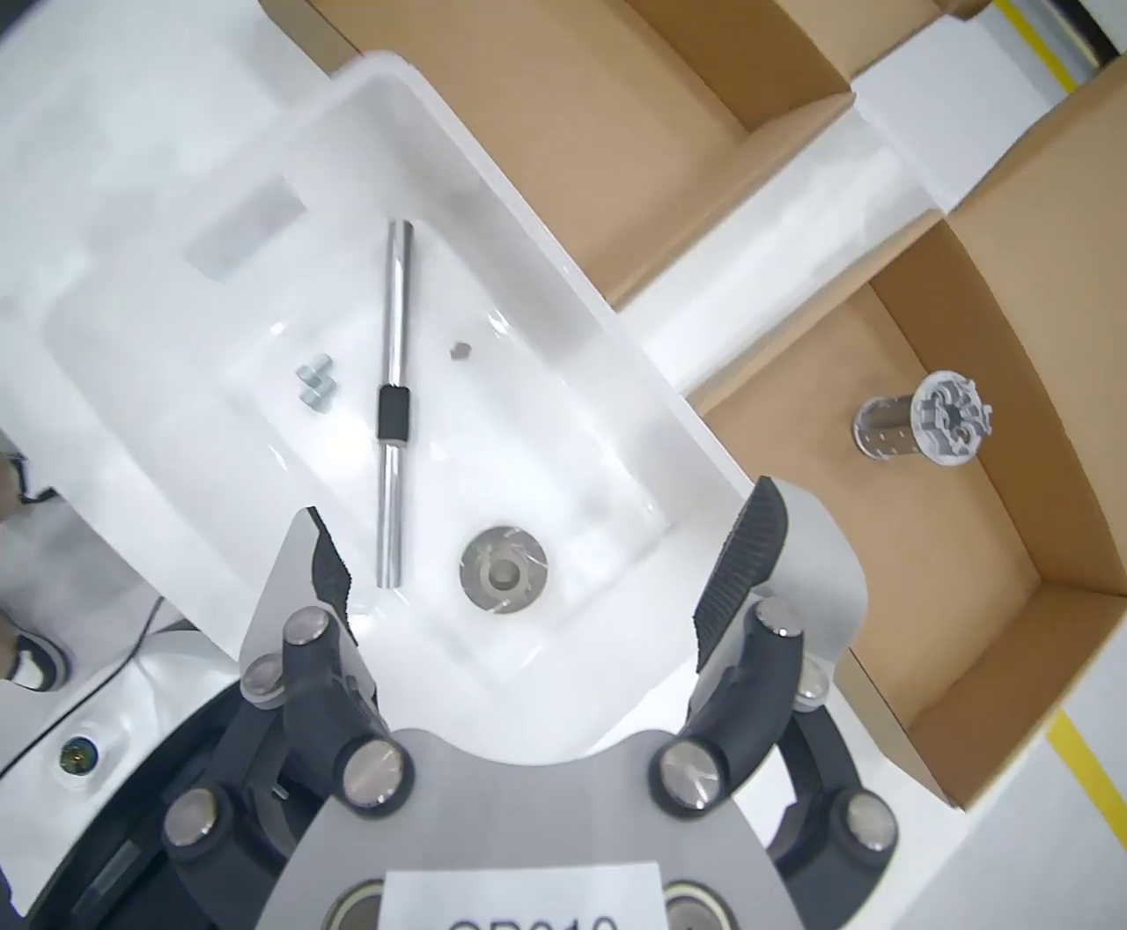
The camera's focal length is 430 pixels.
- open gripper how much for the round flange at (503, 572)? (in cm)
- around 5.5 centimeters
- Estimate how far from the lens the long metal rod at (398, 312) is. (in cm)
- around 26.9 centimeters
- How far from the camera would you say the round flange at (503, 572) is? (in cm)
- around 27.3 centimeters
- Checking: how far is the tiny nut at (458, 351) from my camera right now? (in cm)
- around 27.9 centimeters
